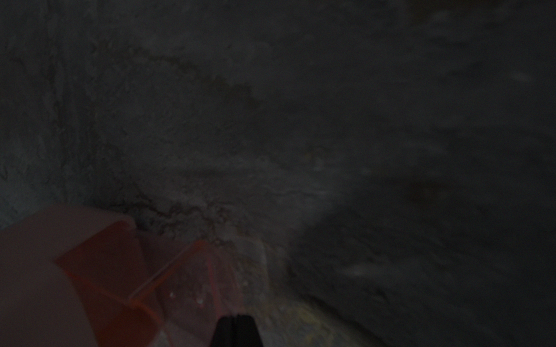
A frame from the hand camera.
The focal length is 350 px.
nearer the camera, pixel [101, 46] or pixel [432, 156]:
Pixel [432, 156].
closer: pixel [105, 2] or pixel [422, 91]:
Pixel [422, 91].
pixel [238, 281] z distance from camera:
120 millimeters.
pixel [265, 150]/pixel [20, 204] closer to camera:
Pixel [265, 150].
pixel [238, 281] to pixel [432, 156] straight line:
73 millimeters.
